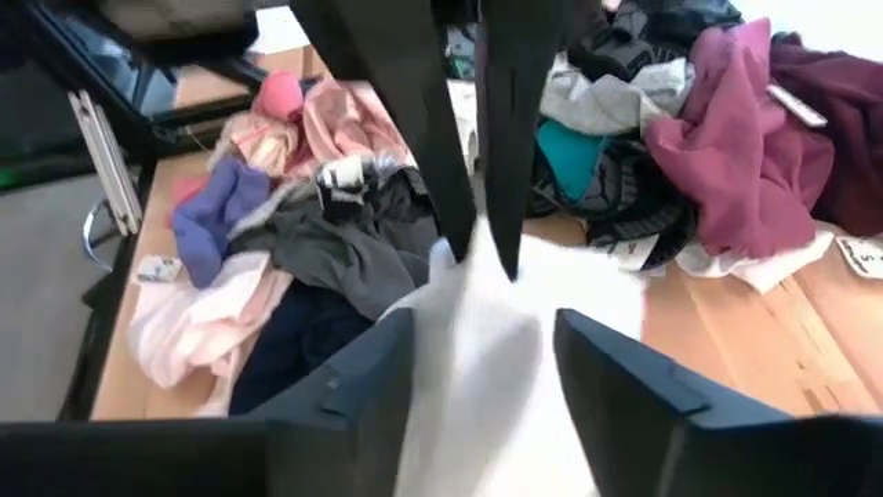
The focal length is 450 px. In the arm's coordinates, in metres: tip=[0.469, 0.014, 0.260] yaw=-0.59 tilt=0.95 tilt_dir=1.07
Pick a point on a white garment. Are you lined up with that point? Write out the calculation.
White garment: at (762, 274)
Where the gripper would land if it went straight down: (493, 323)
Error right in the image ≈ 0.217 m
Error up in the image ≈ 0.141 m
Image right, in the arm's axes = (cos(yaw), sin(yaw)) = (cos(-0.59), sin(-0.59)) = (0.831, -0.556)
Image up, in the arm's axes = (-sin(yaw), cos(yaw)) = (0.556, 0.831)
Move = error right × image right + error up × image up = 0.217 × (0.831, -0.556) + 0.141 × (0.556, 0.831) = (0.259, -0.003) m
New position = tip + move = (0.469, 0.014) + (0.259, -0.003) = (0.728, 0.011) m
Distance to move = √(0.259² + (-0.003)²) = 0.259 m
Lined up (within 0.02 m)? 0.259 ≥ 0.02, so no
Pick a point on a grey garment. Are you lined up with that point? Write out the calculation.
Grey garment: at (360, 257)
Where the gripper would land if it went straight down: (493, 323)
Error right in the image ≈ -0.111 m
Error up in the image ≈ 0.153 m
Image right, in the arm's axes = (cos(yaw), sin(yaw)) = (cos(-0.59), sin(-0.59)) = (0.831, -0.556)
Image up, in the arm's axes = (-sin(yaw), cos(yaw)) = (0.556, 0.831)
Move = error right × image right + error up × image up = -0.111 × (0.831, -0.556) + 0.153 × (0.556, 0.831) = (-0.007, 0.189) m
New position = tip + move = (0.469, 0.014) + (-0.007, 0.189) = (0.462, 0.203) m
Distance to move = √((-0.007)² + 0.189²) = 0.189 m
Lined up (within 0.02 m)? 0.189 ≥ 0.02, so no
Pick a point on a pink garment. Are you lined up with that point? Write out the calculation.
Pink garment: at (737, 152)
Where the gripper would land if it went straight down: (493, 323)
Error right in the image ≈ 0.183 m
Error up in the image ≈ 0.196 m
Image right, in the arm's axes = (cos(yaw), sin(yaw)) = (cos(-0.59), sin(-0.59)) = (0.831, -0.556)
Image up, in the arm's axes = (-sin(yaw), cos(yaw)) = (0.556, 0.831)
Move = error right × image right + error up × image up = 0.183 × (0.831, -0.556) + 0.196 × (0.556, 0.831) = (0.261, 0.061) m
New position = tip + move = (0.469, 0.014) + (0.261, 0.061) = (0.730, 0.075) m
Distance to move = √(0.261² + 0.061²) = 0.268 m
Lined up (within 0.02 m)? 0.268 ≥ 0.02, so no
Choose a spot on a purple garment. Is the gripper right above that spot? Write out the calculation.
Purple garment: at (235, 192)
Where the gripper would land if it went straight down: (493, 323)
Error right in the image ≈ -0.260 m
Error up in the image ≈ 0.253 m
Image right, in the arm's axes = (cos(yaw), sin(yaw)) = (cos(-0.59), sin(-0.59)) = (0.831, -0.556)
Image up, in the arm's axes = (-sin(yaw), cos(yaw)) = (0.556, 0.831)
Move = error right × image right + error up × image up = -0.260 × (0.831, -0.556) + 0.253 × (0.556, 0.831) = (-0.075, 0.355) m
New position = tip + move = (0.469, 0.014) + (-0.075, 0.355) = (0.394, 0.369) m
Distance to move = √((-0.075)² + 0.355²) = 0.363 m
Lined up (within 0.02 m)? 0.363 ≥ 0.02, so no
